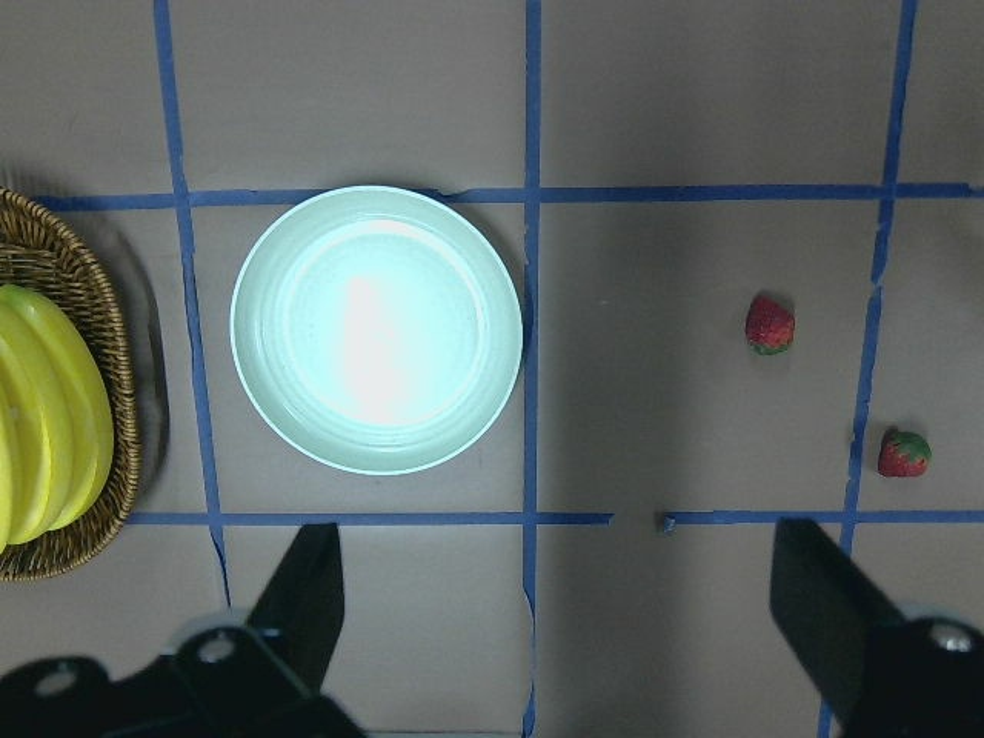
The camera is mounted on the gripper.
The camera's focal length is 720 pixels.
**Question:** The plate seen at 377,322 — depth? [mm] Format: JSON
**Answer:** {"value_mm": 496}

**Question:** Is the plate seen at 377,322 left or right of the robot hand? Format: JSON
**Answer:** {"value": "left"}

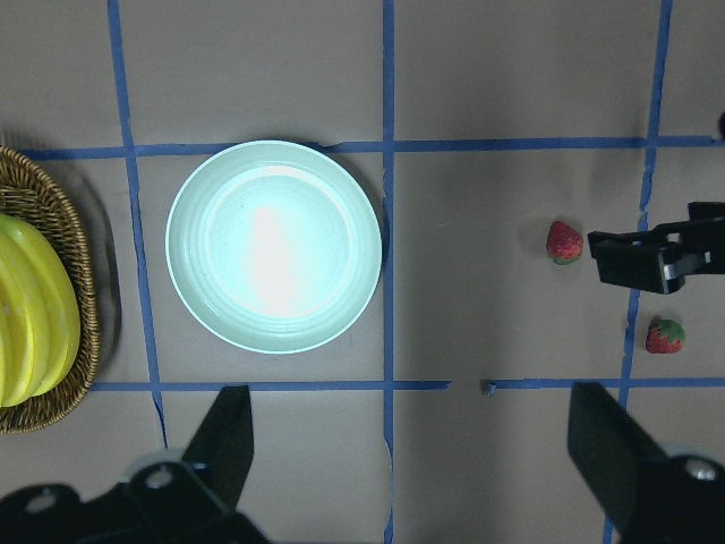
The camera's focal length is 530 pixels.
**Question:** The plate seen at 275,248 — depth? [mm] Format: JSON
**Answer:** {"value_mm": 496}

**Question:** Is the plate seen at 275,248 left or right of the robot hand? Format: JSON
**Answer:** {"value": "left"}

